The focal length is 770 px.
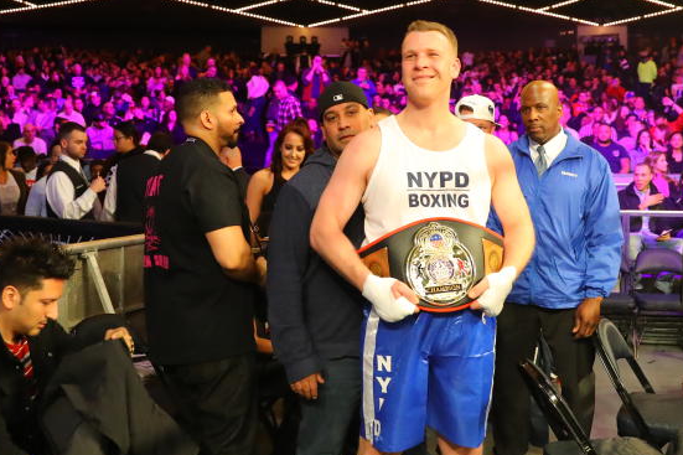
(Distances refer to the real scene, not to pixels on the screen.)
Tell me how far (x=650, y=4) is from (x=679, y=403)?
54.0ft

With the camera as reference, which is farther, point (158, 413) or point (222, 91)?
point (222, 91)

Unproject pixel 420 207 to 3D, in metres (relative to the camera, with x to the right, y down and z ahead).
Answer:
(0.25, -0.06, 2.38)

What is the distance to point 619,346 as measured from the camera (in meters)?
3.42

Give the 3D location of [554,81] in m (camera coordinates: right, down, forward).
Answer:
(4.64, -3.18, 16.38)

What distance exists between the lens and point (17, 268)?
2.50 meters

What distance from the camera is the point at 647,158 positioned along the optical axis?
750 cm

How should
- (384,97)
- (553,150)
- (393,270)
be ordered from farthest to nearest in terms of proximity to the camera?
1. (384,97)
2. (553,150)
3. (393,270)

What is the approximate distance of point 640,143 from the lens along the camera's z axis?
10.1 meters

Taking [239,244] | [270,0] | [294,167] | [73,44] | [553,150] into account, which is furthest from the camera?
[73,44]

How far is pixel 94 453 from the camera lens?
2.25 m

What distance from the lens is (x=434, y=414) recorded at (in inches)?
100

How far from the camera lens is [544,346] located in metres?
3.59

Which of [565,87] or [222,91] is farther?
[565,87]

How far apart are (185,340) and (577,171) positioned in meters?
2.05

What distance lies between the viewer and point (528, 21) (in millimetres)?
20685

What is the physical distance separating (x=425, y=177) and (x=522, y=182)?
1601mm

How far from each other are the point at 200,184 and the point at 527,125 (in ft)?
5.83

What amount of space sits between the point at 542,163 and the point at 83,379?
244cm

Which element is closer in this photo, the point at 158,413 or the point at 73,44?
the point at 158,413

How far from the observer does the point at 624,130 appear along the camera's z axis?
12.0 metres

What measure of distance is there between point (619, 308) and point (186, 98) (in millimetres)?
4313

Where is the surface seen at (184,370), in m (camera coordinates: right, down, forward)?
(-0.58, 0.52, 2.93)
